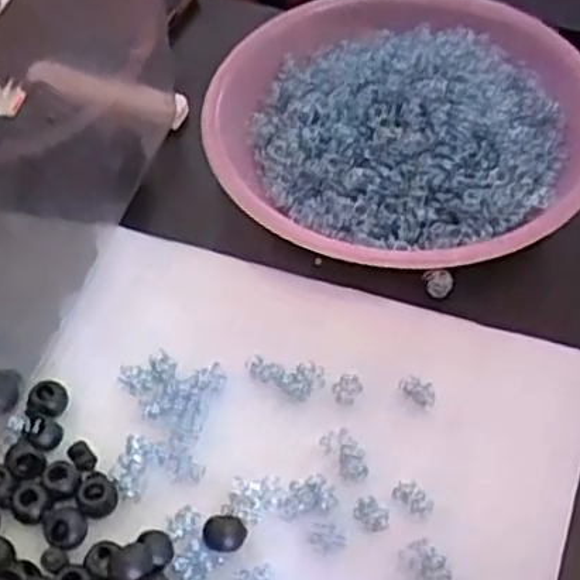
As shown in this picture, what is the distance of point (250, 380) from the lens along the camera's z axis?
0.357 meters

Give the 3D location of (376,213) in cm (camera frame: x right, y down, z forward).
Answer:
(4.0, -3.5, 39.9)

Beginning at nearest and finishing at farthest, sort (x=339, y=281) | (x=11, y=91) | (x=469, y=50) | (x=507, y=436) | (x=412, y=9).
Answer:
(x=11, y=91), (x=507, y=436), (x=339, y=281), (x=469, y=50), (x=412, y=9)

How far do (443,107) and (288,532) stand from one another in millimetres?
210

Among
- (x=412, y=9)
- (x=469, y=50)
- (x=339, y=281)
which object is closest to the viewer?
(x=339, y=281)

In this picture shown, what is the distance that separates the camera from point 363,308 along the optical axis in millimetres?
383

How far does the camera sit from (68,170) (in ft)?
1.391

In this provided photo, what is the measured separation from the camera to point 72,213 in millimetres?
420

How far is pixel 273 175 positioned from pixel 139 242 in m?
0.074

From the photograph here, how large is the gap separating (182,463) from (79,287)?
10.5 centimetres

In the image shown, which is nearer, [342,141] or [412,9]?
[342,141]

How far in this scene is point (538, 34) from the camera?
1.486ft

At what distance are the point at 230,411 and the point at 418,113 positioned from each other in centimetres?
16.6

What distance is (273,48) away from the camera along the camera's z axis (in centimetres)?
46.2

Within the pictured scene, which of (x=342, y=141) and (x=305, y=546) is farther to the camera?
(x=342, y=141)

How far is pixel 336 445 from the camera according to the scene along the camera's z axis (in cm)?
33.4

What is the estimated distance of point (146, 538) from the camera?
0.306m

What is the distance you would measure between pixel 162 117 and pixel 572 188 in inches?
8.39

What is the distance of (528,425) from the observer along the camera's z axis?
0.338m

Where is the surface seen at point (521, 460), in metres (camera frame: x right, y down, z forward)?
(0.090, 0.067, 0.327)

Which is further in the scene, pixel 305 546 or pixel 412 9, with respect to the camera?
pixel 412 9

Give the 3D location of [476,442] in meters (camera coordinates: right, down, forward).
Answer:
(0.074, 0.061, 0.334)

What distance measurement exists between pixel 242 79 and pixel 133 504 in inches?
8.86
